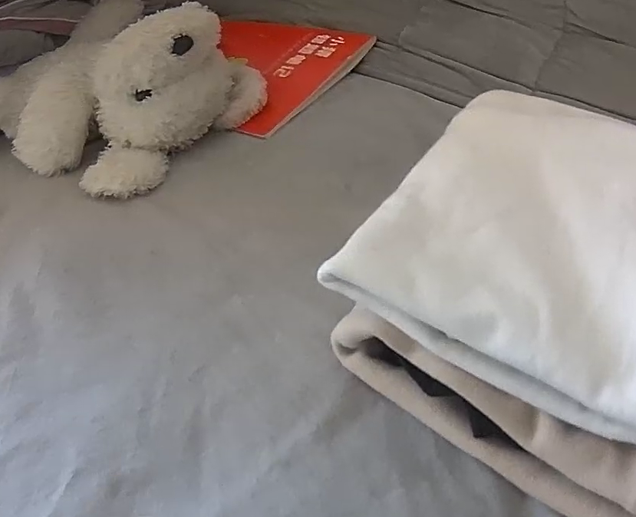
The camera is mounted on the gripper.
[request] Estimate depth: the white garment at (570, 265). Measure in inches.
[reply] 8.6 in from the camera.
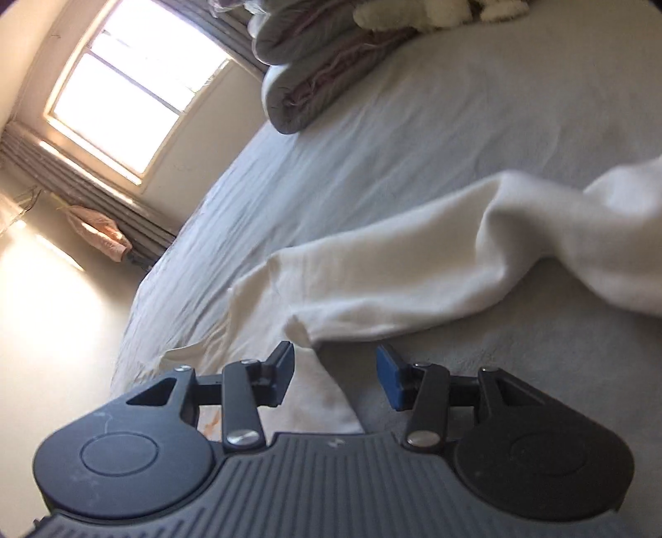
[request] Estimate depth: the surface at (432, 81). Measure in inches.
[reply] 11.0 in from the camera.
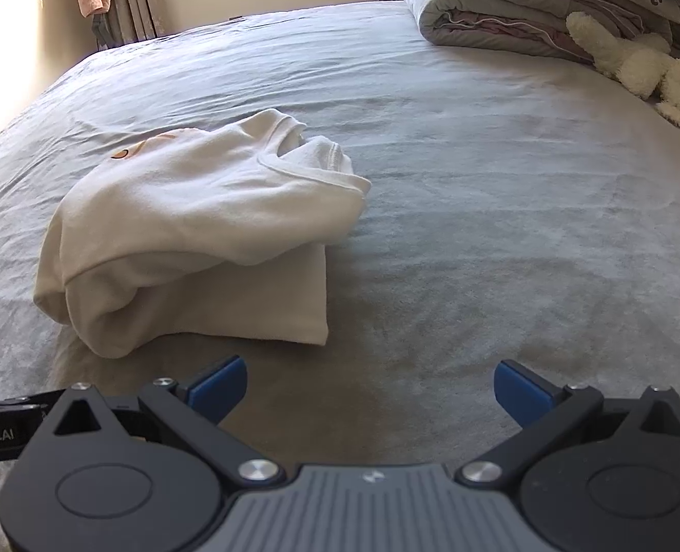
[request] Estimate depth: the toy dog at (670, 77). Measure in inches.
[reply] 14.3 in from the camera.
